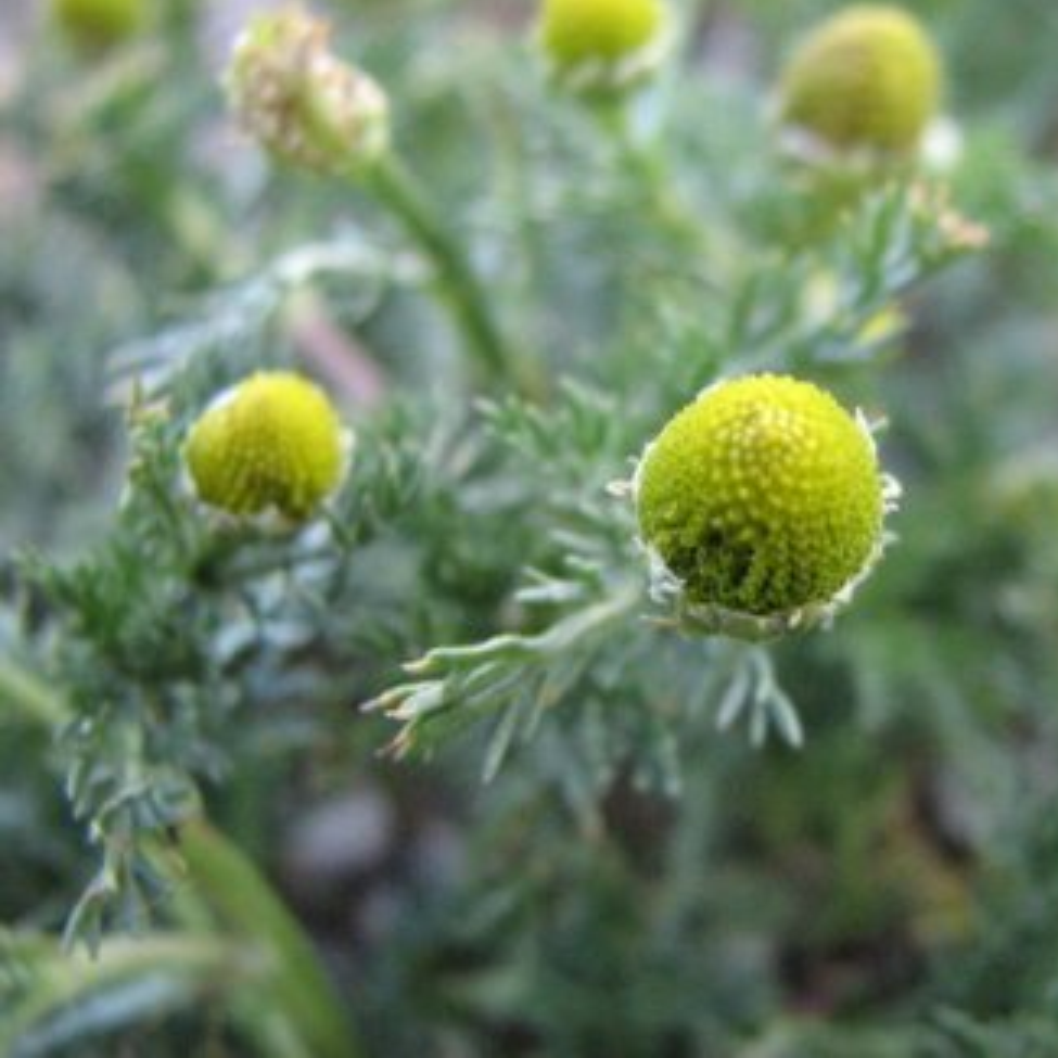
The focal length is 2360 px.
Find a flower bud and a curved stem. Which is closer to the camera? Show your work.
Flower bud: pixel (763, 499), depth ≈ 8.0 cm
Curved stem: pixel (441, 262), depth ≈ 10.6 cm
Comparison: 8.0 < 10.6
Answer: flower bud
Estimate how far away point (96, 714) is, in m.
0.089
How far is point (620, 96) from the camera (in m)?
0.108
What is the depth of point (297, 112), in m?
0.099
